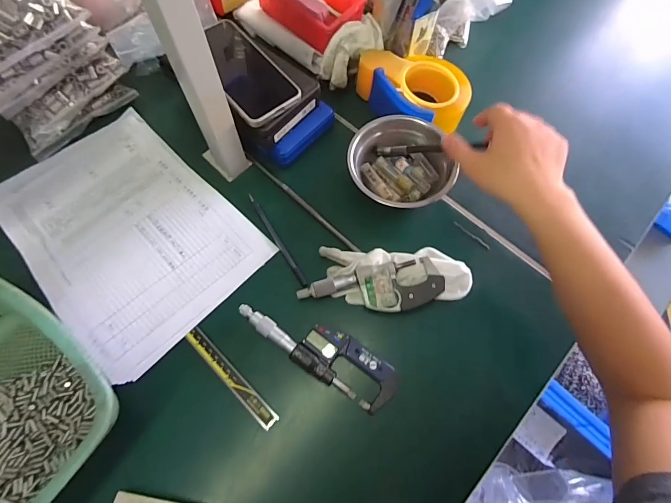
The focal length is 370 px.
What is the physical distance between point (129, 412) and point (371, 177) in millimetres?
375

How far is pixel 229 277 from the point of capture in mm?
426

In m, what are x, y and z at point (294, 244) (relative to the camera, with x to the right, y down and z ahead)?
(-0.050, -0.008, 0.450)

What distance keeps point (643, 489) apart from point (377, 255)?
0.285 metres

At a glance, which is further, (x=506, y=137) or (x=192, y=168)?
(x=192, y=168)

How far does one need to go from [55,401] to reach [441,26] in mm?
683

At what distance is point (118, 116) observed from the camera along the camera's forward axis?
0.508m

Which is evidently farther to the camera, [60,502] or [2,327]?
[2,327]

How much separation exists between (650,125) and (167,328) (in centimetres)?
71.8

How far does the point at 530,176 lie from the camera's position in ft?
1.088

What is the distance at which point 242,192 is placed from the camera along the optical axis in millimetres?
476

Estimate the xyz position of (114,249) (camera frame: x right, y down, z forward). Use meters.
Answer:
(-0.252, -0.003, 0.422)

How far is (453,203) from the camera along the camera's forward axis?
1.563ft

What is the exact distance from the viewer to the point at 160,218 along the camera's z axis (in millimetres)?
450

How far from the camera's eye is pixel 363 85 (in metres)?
0.519

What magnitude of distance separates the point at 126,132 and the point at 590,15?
2.323 metres

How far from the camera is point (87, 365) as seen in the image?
12.39 inches

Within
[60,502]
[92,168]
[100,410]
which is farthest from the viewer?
[92,168]

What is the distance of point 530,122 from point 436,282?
17.9cm

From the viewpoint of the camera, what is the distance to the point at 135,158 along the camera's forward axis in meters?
0.487

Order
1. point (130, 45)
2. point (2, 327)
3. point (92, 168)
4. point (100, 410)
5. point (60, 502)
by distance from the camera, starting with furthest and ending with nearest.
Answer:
1. point (92, 168)
2. point (130, 45)
3. point (2, 327)
4. point (60, 502)
5. point (100, 410)

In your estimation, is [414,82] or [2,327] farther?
[414,82]

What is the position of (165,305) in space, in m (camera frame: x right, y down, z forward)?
(-0.188, 0.059, 0.407)
